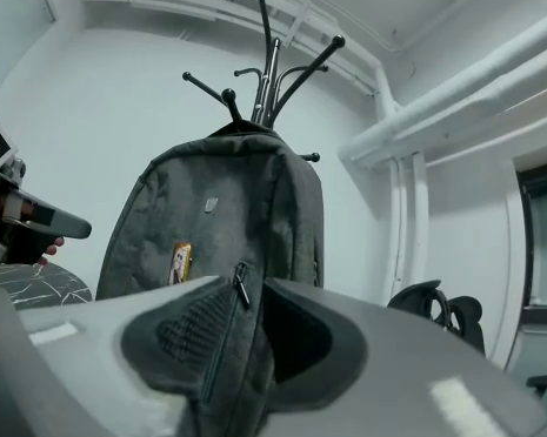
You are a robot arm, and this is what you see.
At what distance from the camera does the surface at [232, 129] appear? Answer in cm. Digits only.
25.3
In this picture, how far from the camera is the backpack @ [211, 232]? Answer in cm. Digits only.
21.5
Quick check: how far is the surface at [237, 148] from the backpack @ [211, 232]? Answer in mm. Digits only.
118
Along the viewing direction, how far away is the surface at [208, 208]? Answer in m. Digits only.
0.228
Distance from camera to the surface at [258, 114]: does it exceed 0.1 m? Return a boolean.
true
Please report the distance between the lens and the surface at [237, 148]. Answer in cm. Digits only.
22.5
